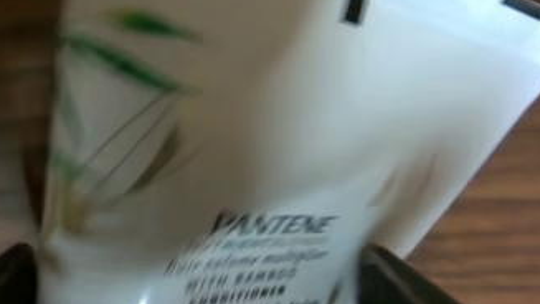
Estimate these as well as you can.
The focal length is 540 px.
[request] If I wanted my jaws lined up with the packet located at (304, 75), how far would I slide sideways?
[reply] Right by 0.6 inches
